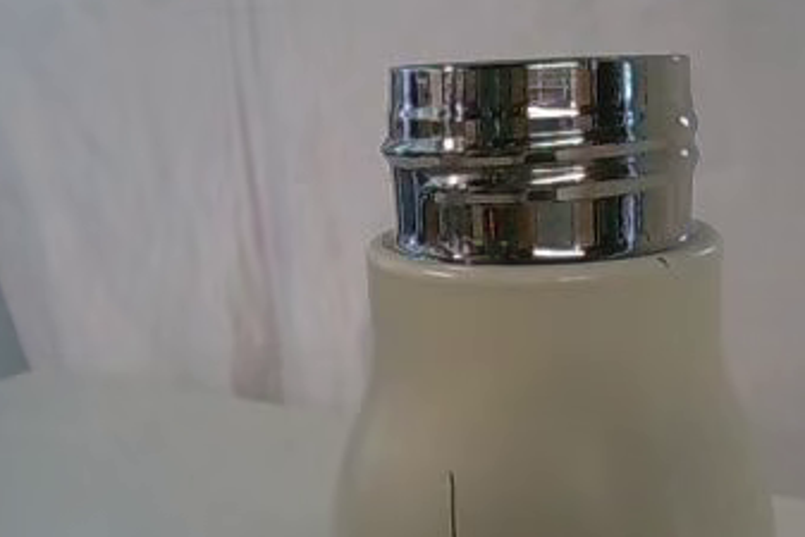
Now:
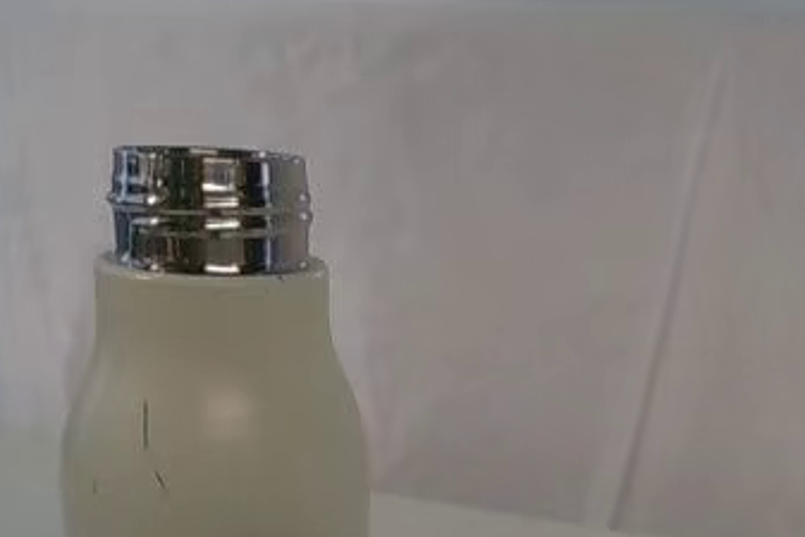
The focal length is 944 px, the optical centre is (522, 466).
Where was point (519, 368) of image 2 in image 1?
out of view
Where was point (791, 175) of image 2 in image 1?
out of view
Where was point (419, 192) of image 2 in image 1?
[748, 115]
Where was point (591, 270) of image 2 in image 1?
out of view
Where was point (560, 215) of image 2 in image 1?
out of view
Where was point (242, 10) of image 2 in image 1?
out of view
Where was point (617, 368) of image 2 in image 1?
out of view
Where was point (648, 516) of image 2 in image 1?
out of view
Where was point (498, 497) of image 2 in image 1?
out of view
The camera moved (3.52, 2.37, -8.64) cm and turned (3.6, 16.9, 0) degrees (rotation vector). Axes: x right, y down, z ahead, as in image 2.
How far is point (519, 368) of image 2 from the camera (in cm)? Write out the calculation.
Same point in image 1: out of view, so can't triangulate
Depth by eye ≈ 61.9 cm
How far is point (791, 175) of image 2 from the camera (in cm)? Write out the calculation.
Same point in image 1: out of view, so can't triangulate
Depth by eye ≈ 55.1 cm
